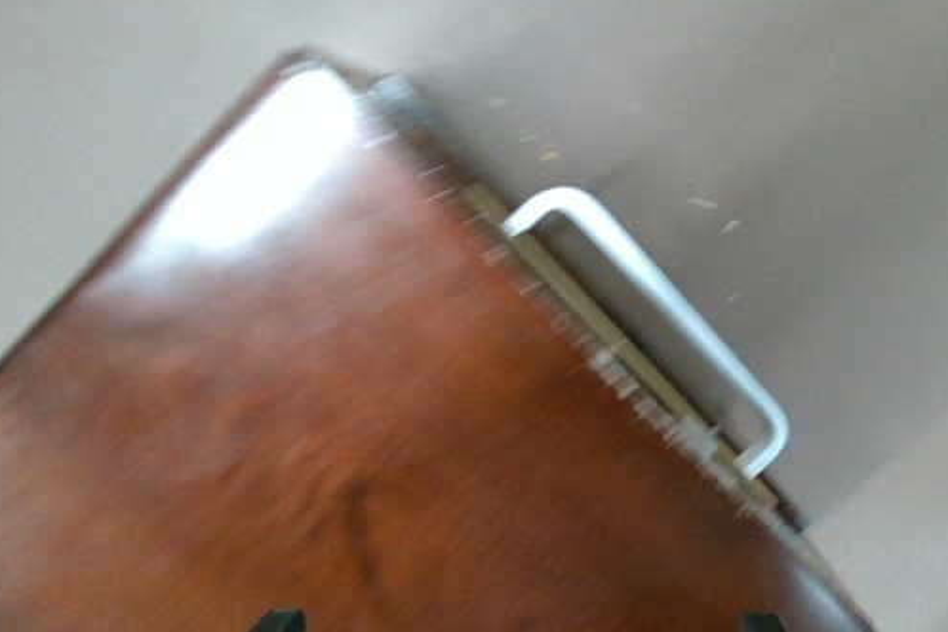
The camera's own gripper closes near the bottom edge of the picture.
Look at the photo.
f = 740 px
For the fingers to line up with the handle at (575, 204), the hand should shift 1.2 cm to the right.
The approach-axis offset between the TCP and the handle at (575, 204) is 15.2 cm.
